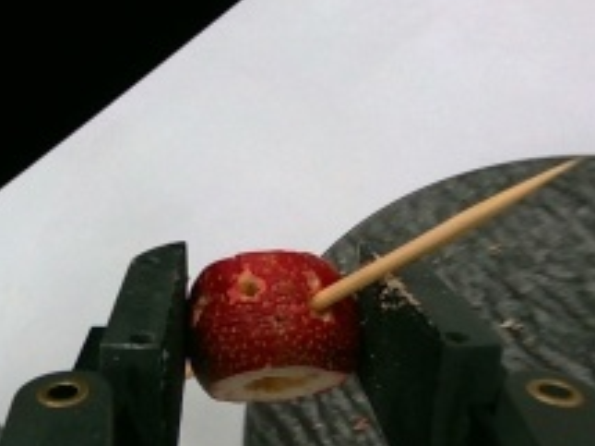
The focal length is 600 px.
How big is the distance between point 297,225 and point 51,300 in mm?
162

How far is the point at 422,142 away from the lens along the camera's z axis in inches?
13.02

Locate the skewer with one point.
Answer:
[452, 228]

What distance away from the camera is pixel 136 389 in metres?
0.069

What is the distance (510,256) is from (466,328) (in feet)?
0.601

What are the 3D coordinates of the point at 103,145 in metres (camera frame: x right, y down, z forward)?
(-0.152, -0.061, 0.458)

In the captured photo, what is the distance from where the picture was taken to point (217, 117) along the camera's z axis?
1.387 feet

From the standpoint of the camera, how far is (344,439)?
22.1cm

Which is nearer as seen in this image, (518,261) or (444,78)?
(518,261)

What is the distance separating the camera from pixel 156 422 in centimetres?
7.0

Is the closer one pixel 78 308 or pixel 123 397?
pixel 123 397

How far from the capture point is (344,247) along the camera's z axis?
0.878 feet

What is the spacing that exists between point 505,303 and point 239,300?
171 millimetres

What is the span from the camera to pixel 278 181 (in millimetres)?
353

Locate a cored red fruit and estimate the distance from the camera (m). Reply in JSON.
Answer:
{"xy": [267, 328], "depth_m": 0.090}

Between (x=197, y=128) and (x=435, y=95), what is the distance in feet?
0.538

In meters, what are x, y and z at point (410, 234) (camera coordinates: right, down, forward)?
(0.047, 0.005, 0.264)

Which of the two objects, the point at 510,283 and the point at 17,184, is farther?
the point at 17,184

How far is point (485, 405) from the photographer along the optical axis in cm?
7.2
